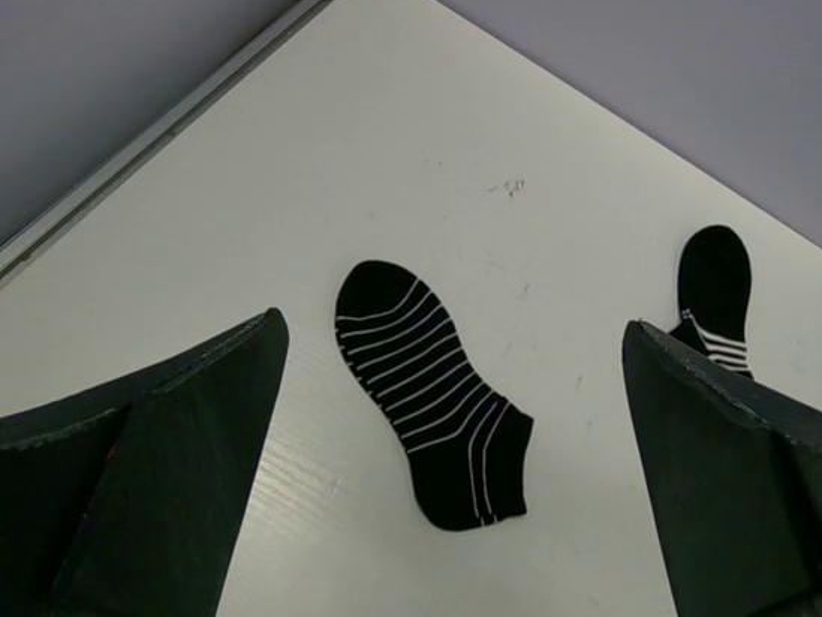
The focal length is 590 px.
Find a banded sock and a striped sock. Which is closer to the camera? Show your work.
Banded sock: at (716, 291), depth ~ 55.9 cm
Striped sock: at (427, 415), depth ~ 41.1 cm
Comparison: 41.1 < 55.9
Answer: striped sock
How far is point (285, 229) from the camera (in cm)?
44.5
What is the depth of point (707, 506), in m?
0.095
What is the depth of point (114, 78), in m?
0.430
